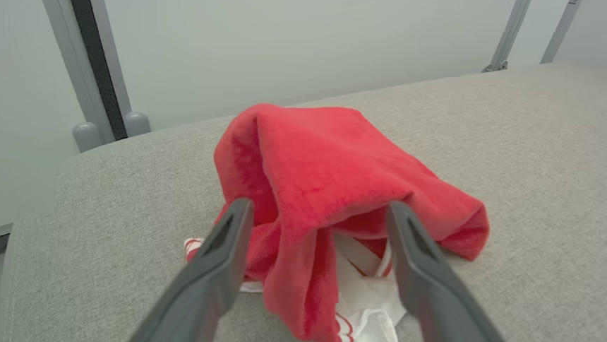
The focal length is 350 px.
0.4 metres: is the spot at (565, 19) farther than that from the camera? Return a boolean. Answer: True
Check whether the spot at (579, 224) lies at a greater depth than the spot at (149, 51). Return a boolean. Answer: False
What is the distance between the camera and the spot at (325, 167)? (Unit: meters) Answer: Approximately 0.124 metres.
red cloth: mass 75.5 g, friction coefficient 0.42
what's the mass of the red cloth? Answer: 75.5 g
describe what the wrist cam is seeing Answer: Two gripper fingers are at a crumpled red cloth, with white fabric with red stripes under it, on a speckled grey surface in front of a pale panel.
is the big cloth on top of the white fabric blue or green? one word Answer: Red
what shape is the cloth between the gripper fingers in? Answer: It's an irregular, crumpled heap with draped folds.
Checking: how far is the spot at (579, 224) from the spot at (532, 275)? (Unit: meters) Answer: It comes to 0.089 metres.
